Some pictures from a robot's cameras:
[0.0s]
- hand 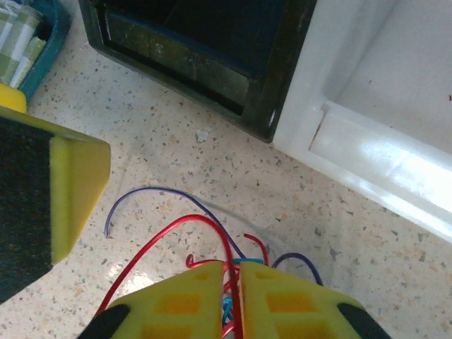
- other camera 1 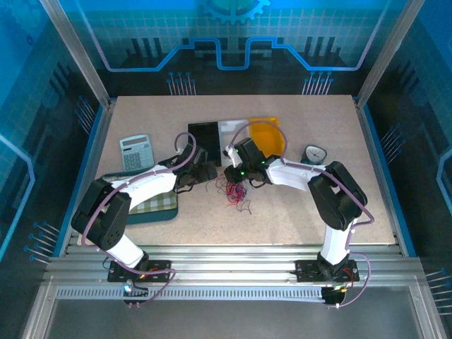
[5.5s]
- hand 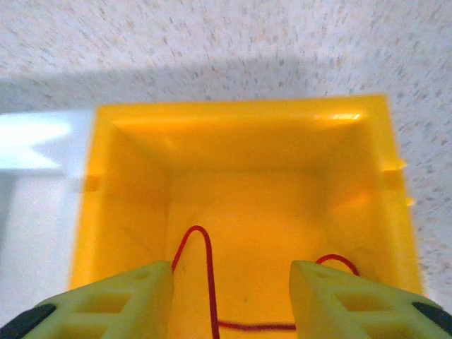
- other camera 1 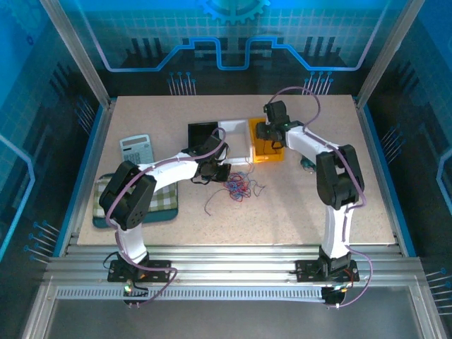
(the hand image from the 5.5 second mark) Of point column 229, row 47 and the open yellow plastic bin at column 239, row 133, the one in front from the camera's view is the open yellow plastic bin at column 239, row 133.
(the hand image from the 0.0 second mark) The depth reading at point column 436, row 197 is 91 millimeters.
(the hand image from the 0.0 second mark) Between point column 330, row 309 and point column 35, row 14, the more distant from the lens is point column 35, row 14.
